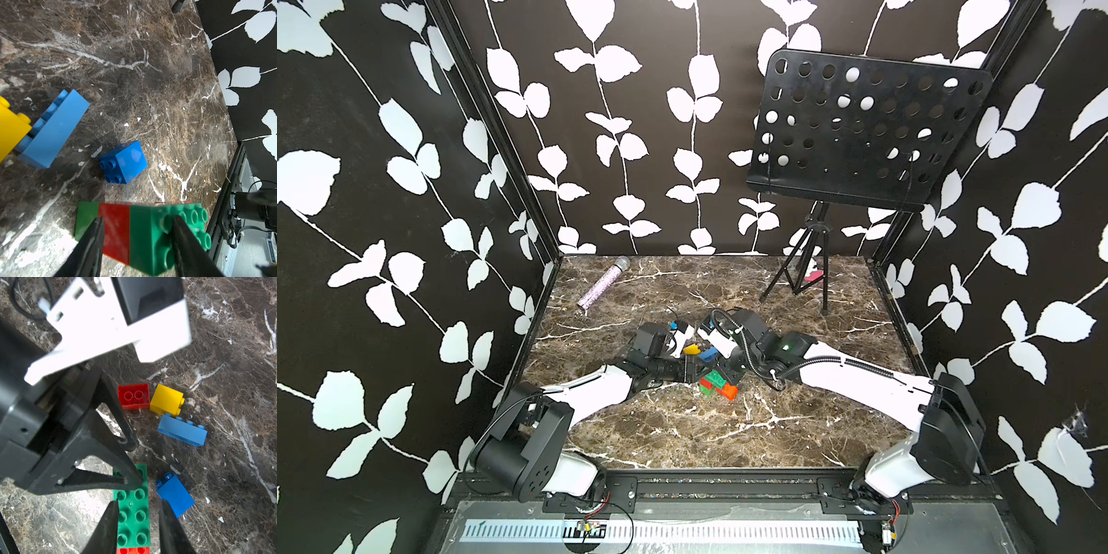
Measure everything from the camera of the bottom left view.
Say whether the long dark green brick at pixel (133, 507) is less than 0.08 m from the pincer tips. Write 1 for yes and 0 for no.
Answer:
1
